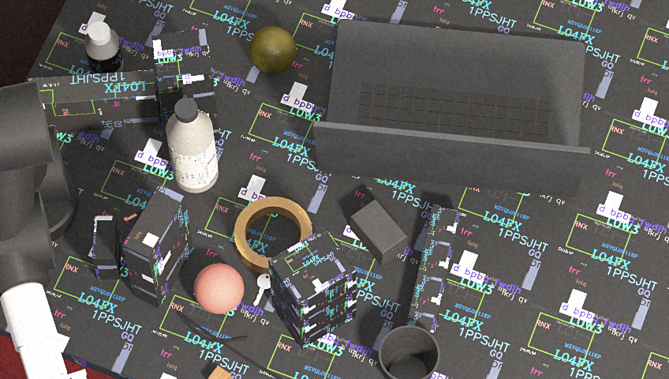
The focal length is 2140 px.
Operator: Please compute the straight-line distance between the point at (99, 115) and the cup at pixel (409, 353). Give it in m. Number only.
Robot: 0.54
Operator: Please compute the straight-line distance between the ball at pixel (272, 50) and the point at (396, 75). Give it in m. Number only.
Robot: 0.18
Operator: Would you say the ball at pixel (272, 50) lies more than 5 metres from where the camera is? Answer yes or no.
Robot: no
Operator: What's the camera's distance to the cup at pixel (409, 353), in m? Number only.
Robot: 2.81
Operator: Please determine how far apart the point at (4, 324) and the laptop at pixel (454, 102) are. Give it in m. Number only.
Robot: 0.69
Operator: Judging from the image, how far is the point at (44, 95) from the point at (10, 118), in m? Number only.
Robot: 0.39
